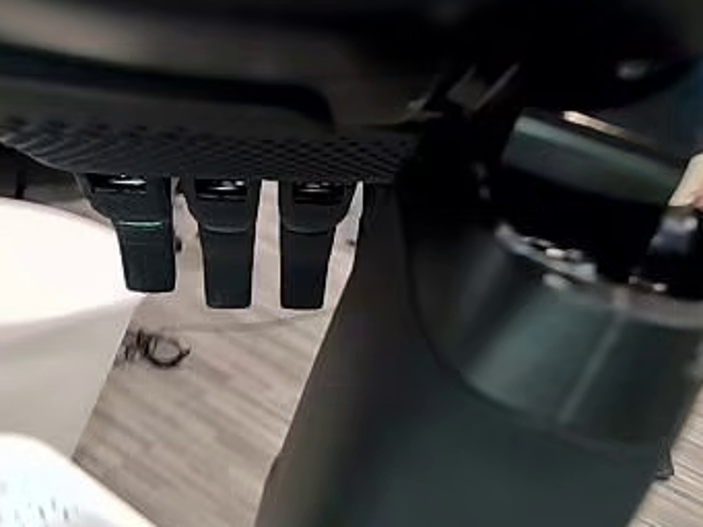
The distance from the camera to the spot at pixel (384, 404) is 67mm.
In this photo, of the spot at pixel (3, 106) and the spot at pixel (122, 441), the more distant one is the spot at pixel (122, 441).
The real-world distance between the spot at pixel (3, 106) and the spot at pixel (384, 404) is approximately 50mm.
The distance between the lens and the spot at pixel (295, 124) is 70mm.
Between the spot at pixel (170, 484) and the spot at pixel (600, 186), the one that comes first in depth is the spot at pixel (600, 186).
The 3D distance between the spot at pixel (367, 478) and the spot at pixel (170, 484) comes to 1001mm.
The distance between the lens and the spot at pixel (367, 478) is 68mm.
